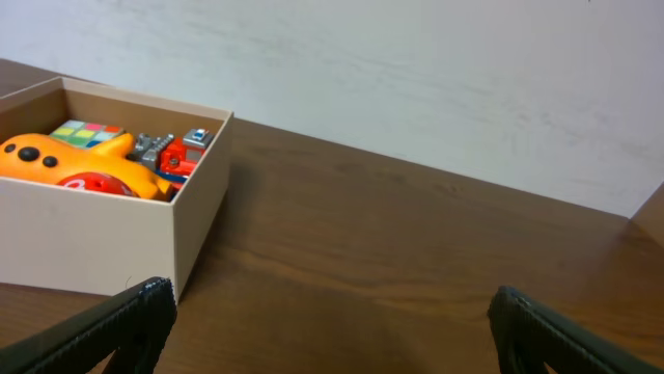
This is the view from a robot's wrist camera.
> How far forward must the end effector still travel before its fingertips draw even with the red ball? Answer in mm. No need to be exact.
160mm.
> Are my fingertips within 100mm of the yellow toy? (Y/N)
N.
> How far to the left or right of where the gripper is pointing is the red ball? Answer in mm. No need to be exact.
Left 178mm.
